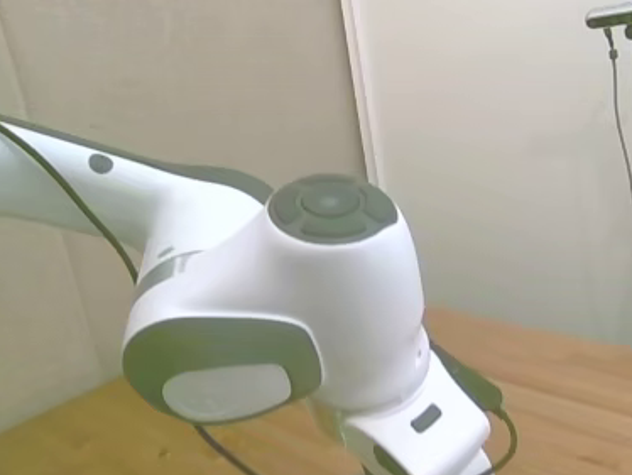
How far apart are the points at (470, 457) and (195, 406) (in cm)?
17.2
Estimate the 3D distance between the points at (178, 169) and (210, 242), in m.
0.084
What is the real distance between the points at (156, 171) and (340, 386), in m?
0.189
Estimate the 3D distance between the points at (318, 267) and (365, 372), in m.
0.087
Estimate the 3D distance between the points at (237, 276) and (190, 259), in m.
0.043
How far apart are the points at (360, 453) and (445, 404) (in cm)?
11.7
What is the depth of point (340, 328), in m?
0.374
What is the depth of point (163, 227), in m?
0.427
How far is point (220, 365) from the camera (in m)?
0.355
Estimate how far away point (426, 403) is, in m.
0.428
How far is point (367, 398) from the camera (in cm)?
41.1
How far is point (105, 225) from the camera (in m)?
0.438
